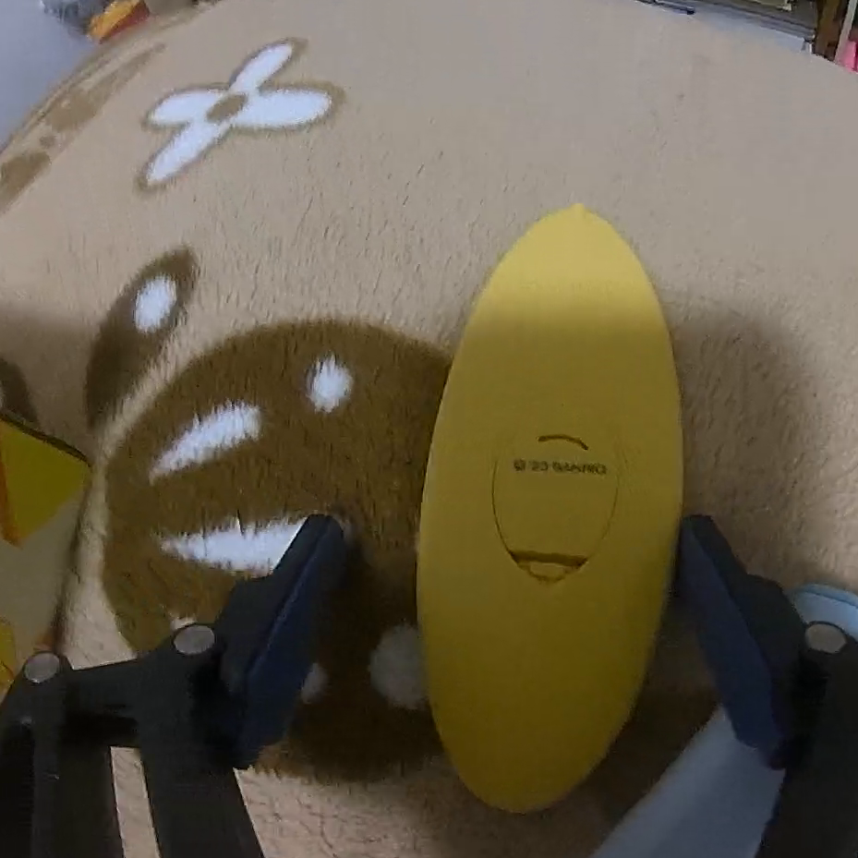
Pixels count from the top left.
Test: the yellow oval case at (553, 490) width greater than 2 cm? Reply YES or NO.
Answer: YES
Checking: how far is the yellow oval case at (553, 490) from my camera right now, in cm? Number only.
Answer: 11.2
